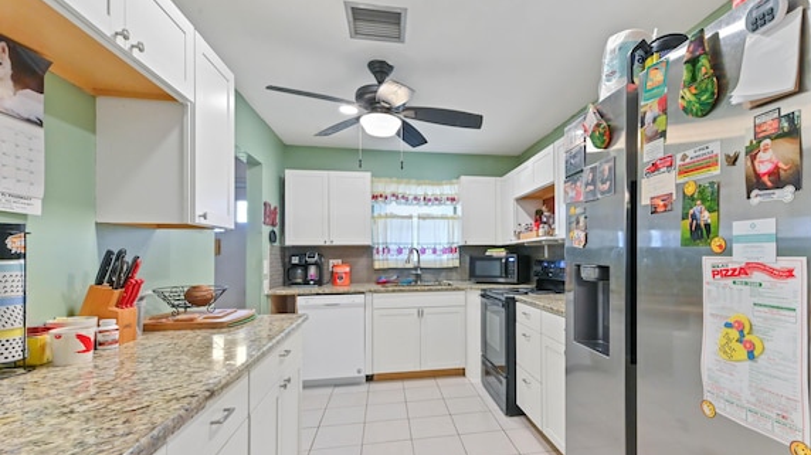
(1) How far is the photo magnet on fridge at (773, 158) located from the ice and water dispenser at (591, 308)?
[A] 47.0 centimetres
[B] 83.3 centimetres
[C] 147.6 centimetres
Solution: B
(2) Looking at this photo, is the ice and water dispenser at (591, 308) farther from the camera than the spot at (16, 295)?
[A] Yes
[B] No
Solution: A
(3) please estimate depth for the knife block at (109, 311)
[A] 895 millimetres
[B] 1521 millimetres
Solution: B
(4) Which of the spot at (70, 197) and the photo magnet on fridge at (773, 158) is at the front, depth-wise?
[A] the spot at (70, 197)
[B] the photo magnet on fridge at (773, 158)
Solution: B
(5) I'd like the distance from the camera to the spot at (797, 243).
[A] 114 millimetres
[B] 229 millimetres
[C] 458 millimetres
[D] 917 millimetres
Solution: D
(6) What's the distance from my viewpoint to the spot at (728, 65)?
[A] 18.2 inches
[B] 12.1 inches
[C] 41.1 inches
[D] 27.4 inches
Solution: C
